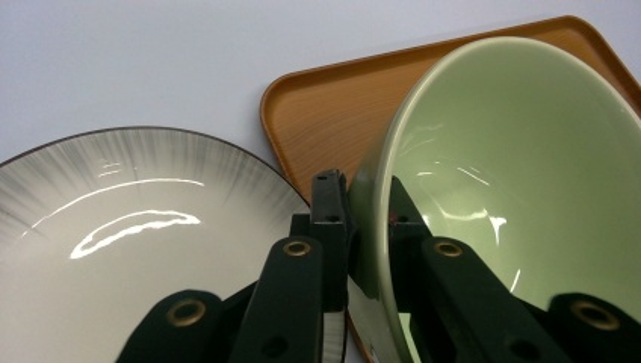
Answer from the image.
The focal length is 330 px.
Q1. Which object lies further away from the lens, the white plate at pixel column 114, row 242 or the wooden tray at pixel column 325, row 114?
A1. That would be the wooden tray.

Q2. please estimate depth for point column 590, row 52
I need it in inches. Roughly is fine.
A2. Looks like 14 inches.

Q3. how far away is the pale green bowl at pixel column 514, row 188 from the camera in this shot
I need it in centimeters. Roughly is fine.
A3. It's roughly 17 centimeters from the lens.

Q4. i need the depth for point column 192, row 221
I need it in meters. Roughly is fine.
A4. 0.18 meters from the camera.

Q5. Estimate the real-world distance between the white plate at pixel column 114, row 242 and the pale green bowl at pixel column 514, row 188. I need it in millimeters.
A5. I get 208 millimeters.

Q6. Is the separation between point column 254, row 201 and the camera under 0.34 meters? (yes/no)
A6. Yes.

